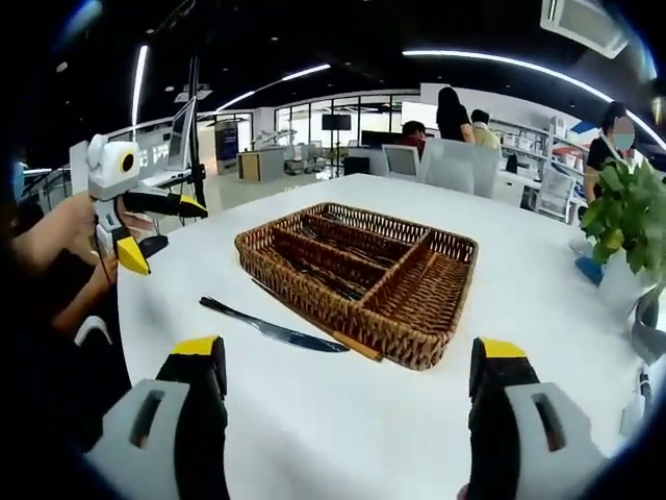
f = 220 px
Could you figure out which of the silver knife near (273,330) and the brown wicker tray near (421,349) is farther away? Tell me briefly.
Farther: the silver knife
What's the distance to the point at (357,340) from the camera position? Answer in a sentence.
Its depth is about 221 mm.
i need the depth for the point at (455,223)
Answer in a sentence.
I'd say 558 mm.
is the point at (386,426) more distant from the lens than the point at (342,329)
no
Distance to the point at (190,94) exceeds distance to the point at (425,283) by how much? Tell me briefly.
210 mm, approximately.
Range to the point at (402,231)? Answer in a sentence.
The depth is 424 mm.
